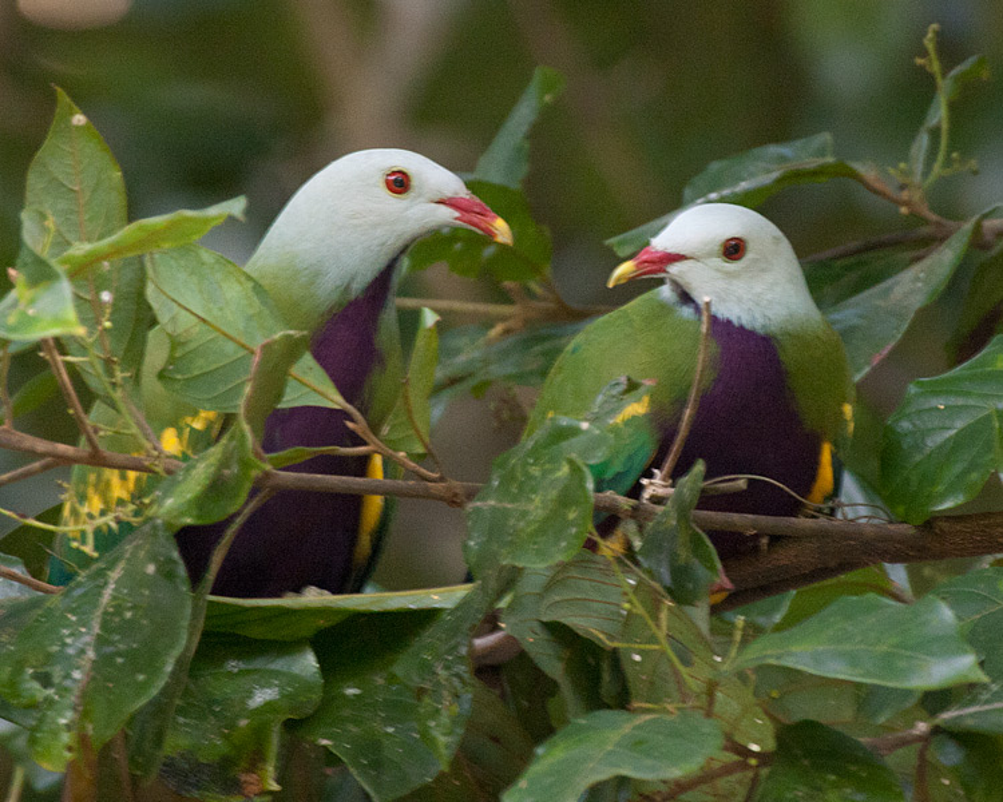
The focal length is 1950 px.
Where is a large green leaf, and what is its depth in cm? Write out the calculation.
Location: (318, 611)
Endpoints: (206, 622), (468, 590)
Apparent span = √((468 − 206)² + (622 − 590)²) = 264 px
Actual span ≈ 7.5 cm
Depth = focal length × actual span / apparent span = 1950 × 7.5 / 264 = 55.4 cm
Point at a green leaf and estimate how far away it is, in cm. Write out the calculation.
Location: (86, 218)
Endpoints: (56, 92), (126, 378)
Apparent span = √((126 − 56)² + (378 − 92)²) = 294 px
Actual span ≈ 8.0 cm
Depth = focal length × actual span / apparent span = 1950 × 8.0 / 294 = 53.1 cm
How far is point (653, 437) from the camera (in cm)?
64.2
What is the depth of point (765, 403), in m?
0.652
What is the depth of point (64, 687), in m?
0.503
